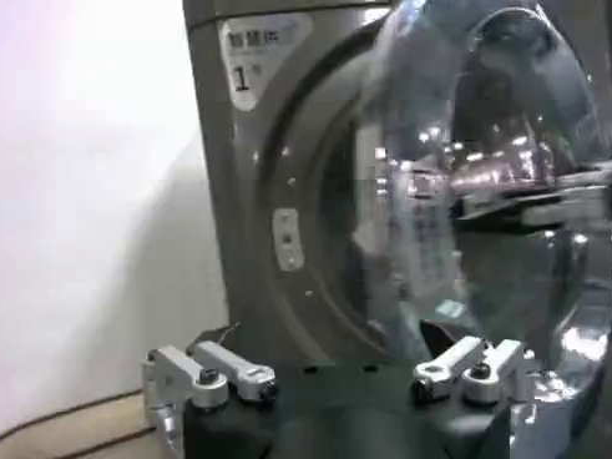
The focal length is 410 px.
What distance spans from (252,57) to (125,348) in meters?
1.163

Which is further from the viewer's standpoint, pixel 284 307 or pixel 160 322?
pixel 160 322

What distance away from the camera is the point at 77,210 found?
136.2 centimetres

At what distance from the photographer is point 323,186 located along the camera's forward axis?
0.592m

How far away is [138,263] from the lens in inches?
54.41

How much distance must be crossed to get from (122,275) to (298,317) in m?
1.005

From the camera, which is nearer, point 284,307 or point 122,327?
point 284,307

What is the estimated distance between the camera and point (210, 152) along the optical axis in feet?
1.888

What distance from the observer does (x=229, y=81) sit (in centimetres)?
54.9

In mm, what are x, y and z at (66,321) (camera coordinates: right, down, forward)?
(-782, 300, 1350)

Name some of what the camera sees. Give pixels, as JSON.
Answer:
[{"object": "door", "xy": [490, 201]}]

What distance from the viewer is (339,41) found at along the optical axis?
0.557 meters

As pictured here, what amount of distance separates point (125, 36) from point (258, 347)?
1280 millimetres

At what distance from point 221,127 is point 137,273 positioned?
38.53 inches

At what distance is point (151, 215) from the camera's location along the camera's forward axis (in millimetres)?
1390

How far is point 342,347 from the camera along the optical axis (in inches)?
22.84

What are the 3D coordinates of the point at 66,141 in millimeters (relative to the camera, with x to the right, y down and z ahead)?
(-788, -289, 1360)
